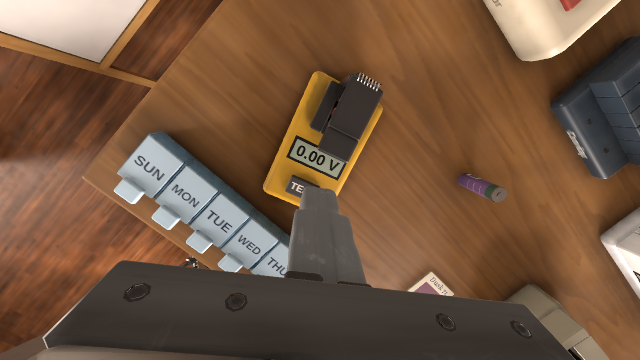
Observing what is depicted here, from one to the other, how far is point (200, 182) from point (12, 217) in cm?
138.6

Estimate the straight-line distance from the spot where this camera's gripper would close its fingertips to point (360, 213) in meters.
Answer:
0.122

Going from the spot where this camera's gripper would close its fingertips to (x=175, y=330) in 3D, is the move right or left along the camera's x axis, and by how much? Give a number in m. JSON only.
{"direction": "left", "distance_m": 0.026}

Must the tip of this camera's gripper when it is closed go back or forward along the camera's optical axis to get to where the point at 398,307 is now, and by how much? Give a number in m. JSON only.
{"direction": "back", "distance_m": 0.091}

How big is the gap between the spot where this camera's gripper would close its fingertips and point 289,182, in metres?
0.076

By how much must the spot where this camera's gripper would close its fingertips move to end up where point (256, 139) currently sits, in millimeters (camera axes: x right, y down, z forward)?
(-59, -52, 80)

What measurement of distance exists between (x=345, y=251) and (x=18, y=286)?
1.724m

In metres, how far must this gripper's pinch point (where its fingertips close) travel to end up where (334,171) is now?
0.078

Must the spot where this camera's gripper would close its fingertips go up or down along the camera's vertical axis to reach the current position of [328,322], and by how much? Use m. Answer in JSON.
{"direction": "down", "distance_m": 0.018}

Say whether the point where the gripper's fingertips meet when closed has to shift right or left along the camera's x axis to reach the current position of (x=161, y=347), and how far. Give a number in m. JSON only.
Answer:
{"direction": "left", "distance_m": 0.027}

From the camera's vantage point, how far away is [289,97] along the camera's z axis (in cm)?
22.3

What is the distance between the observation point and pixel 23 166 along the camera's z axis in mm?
930

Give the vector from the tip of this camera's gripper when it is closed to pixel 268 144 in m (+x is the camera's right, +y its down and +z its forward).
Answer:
(-0.048, -0.048, 0.082)

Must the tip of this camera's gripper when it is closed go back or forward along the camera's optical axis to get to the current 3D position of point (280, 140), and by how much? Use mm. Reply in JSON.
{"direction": "forward", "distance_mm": 82}

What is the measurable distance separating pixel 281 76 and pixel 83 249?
134.8 cm

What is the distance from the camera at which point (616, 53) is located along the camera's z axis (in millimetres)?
223

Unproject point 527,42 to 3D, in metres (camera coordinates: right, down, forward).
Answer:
(0.173, -0.115, 0.202)

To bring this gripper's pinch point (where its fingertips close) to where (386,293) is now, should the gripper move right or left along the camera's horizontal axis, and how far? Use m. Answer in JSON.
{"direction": "right", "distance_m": 0.019}

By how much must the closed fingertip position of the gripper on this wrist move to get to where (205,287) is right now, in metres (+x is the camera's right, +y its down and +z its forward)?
(-0.025, 0.011, -0.096)

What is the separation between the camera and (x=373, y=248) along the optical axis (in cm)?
27.7
